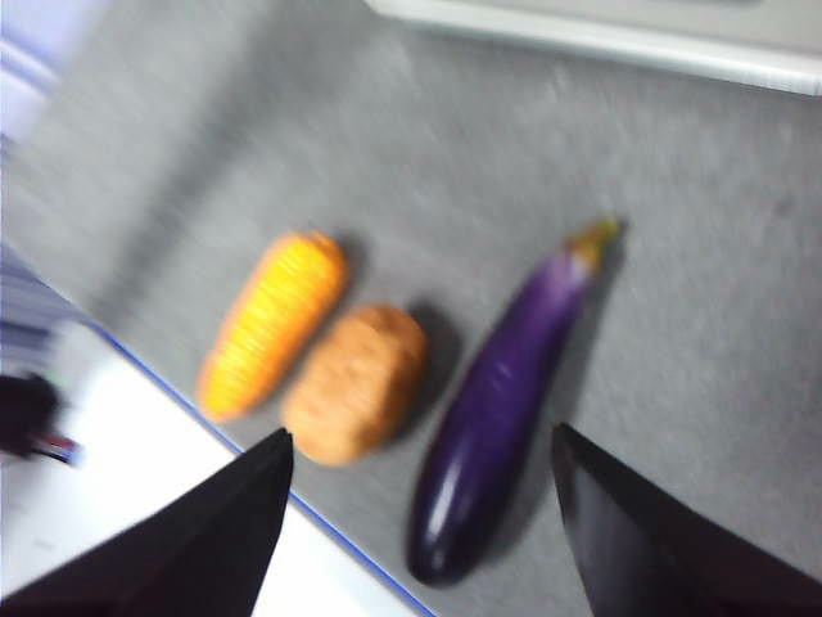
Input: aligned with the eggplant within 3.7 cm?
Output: no
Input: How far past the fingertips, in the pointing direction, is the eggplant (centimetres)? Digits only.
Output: 13.7
